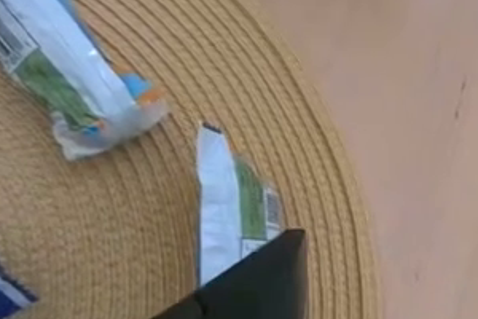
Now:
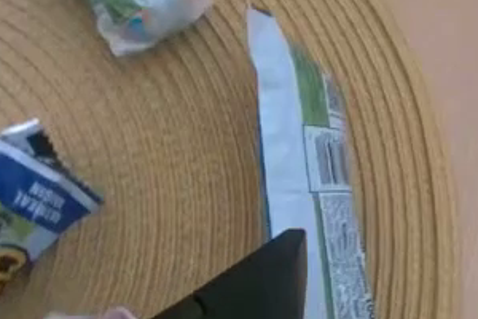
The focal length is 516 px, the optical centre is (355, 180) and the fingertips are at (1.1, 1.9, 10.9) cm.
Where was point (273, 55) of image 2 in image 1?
[219, 166]
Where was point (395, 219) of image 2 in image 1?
out of view
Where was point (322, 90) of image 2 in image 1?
[262, 203]
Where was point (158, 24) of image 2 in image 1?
[113, 132]
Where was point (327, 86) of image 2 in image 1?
[267, 200]
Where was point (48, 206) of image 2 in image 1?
out of view
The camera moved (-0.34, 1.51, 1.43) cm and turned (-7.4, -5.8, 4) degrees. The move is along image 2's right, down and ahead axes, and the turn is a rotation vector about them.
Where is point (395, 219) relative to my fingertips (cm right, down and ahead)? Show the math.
Same point in image 1: out of view, so can't triangulate
Depth by eye ≈ 18.4 cm
Right of the camera = (x − centre x) × depth / focal length = (395 − 355) × 18.4 / 516 = 1.4 cm
Down from the camera = (y − centre y) × depth / focal length = (219 − 180) × 18.4 / 516 = 1.4 cm
From the fingertips = (right, down, depth) − fingertips = (1.4, 1.4, 18.4) − (1.1, 1.9, 10.9) = (0.3, -0.5, 7.5) cm
Between the fingers? no
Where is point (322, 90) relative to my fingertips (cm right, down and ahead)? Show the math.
Same point in image 1: (262, 203)
Lens distortion: small
With the camera's turn undone = (262, 203) rotated by (7.4, 5.8, -4) degrees = (315, 141)
Parallax in y = 141 − 90 = 51 px
Pixels from centre = 141 − 180 = -39 px
Depth = (focal length × move down − pixels from centre × move ahead) / parallax = (516 × 1.51 − (-39) × 1.43) / 51 = (779.16 − (-55.77)) / 51 = 834.93 / 51 = 16.4 cm
Right of the camera = (x − centre x) × depth / focal length = (322 − 355) × 16.4 / 516 = -1.0 cm
Down from the camera = (y − centre y) × depth / focal length = (90 − 180) × 16.4 / 516 = -2.9 cm
From the fingertips = (right, down, depth) − fingertips = (-1.0, -2.9, 16.4) − (1.1, 1.9, 10.9) = (-2.1, -4.8, 5.5) cm
Between the fingers? no
